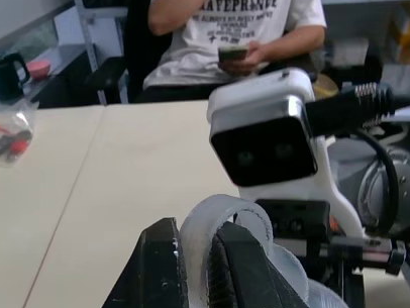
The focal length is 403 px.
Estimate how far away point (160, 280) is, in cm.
7.2
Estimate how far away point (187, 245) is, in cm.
9.4
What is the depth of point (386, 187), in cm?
25.5
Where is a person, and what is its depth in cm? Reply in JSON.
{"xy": [234, 12], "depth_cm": 117.6}
